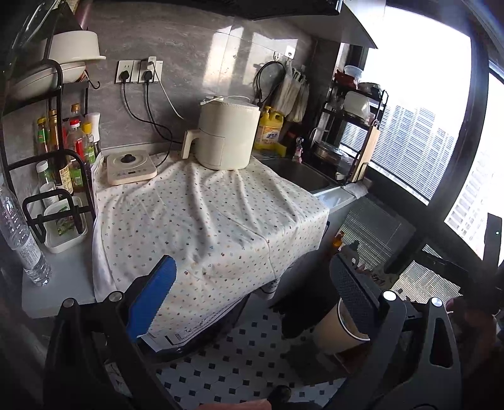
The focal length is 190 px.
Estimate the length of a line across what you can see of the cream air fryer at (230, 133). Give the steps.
Real size ≈ 21.8 cm
Endpoints: (197, 126), (254, 139)
Apparent size = √((254 − 197)² + (139 − 126)²) = 58 px
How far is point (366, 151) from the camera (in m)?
0.801
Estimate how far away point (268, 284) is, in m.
0.614
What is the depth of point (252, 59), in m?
0.746
